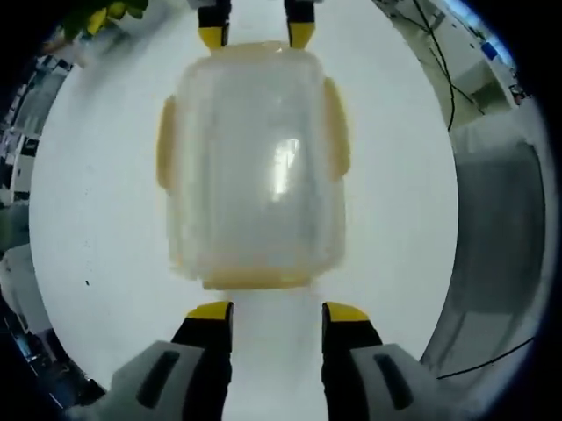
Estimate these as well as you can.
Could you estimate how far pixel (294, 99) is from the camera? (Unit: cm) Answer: 17.2 centimetres
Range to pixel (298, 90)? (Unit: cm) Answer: 17.2 centimetres
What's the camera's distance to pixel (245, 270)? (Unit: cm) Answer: 17.4 centimetres
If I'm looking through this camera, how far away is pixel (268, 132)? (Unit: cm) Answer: 17.3 centimetres
